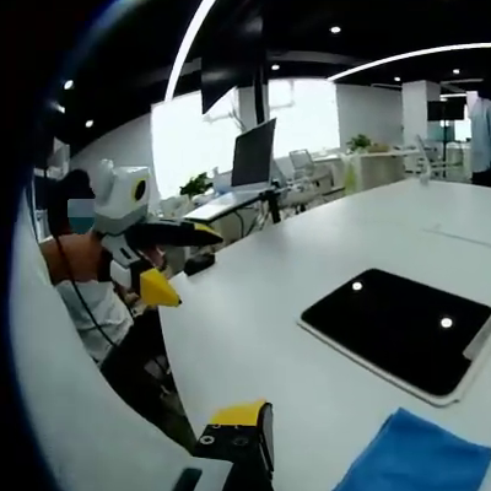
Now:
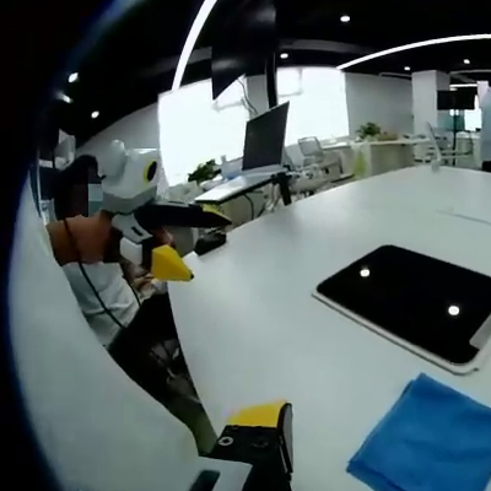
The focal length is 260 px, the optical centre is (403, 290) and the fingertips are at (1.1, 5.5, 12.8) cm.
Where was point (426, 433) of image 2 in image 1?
[405, 466]
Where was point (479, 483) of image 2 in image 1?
out of view
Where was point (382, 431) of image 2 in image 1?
[362, 465]
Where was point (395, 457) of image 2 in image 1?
[375, 490]
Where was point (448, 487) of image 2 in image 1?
out of view
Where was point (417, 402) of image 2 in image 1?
[396, 436]
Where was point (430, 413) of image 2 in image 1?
[408, 446]
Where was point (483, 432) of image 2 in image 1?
[461, 465]
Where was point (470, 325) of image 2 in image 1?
[451, 354]
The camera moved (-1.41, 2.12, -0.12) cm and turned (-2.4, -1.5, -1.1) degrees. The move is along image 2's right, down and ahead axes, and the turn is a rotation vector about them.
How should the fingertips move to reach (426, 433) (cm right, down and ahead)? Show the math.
Same point in image 1: (405, 466)
Lens distortion: too large to triangulate
Estimated depth: about 17.4 cm
Right of the camera: about 1.8 cm
Down from the camera: about 10.7 cm
From the fingertips = (right, down, depth) - fingertips = (1.8, 10.7, 17.4) - (1.1, 5.5, 12.8) = (0.7, 5.2, 4.6) cm
Would the fingertips close on that exact spot? no
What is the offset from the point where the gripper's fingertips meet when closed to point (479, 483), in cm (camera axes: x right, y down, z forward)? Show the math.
Same point in image 1: out of view, so can't triangulate
Estimated depth: about 13.7 cm
Right of the camera: about 5.2 cm
Down from the camera: about 13.3 cm
From the fingertips = (right, down, depth) - fingertips = (5.2, 13.3, 13.7) - (1.1, 5.5, 12.8) = (4.1, 7.8, 0.9) cm
Would the fingertips close on that exact spot? no
